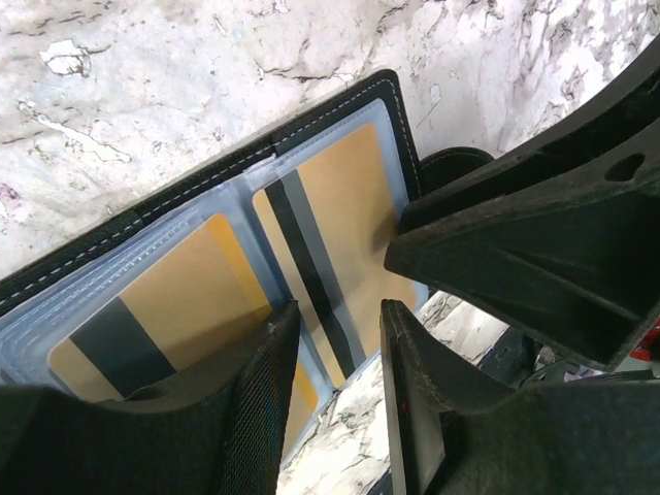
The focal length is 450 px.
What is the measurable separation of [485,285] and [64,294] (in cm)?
11.8

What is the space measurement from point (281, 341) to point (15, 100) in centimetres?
7.8

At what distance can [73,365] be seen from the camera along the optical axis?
0.338ft

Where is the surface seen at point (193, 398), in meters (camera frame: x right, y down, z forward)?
(-0.021, 0.023, 0.069)

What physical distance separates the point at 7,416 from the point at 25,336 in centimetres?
7.6

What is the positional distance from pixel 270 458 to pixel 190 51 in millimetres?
102

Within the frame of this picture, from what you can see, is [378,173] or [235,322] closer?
[235,322]

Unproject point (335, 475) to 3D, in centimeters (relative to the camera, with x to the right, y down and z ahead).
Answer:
(0.3, 10.3, 19.9)

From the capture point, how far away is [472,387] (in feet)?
0.24

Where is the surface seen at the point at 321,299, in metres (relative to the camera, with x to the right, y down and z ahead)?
(-0.003, 0.018, 0.156)

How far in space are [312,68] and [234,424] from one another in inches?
4.30

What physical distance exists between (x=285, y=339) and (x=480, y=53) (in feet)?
0.51

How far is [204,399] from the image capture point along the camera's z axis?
0.07 meters

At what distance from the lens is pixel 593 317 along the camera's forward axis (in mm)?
133

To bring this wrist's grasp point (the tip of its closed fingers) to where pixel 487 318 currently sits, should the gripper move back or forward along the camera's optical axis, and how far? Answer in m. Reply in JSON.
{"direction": "forward", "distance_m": 0.108}

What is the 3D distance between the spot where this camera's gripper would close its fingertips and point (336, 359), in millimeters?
31

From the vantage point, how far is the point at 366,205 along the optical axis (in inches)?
6.28

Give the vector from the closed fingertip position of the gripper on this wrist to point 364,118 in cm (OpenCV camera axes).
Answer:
(0.9, -6.4, 0.2)

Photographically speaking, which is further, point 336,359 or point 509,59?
point 509,59

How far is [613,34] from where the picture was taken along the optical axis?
0.28 m

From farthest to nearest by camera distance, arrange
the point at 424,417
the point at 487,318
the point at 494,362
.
the point at 494,362 → the point at 487,318 → the point at 424,417

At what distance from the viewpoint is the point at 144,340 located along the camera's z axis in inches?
4.42

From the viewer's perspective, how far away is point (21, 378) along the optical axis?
0.10 meters

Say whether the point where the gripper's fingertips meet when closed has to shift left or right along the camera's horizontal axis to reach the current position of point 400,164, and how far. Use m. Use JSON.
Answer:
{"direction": "right", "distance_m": 0.023}

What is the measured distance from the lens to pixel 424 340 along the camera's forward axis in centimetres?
10.2

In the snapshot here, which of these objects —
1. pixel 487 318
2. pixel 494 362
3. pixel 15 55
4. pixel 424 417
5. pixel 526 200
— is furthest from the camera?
pixel 494 362

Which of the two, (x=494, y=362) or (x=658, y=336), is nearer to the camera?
(x=658, y=336)
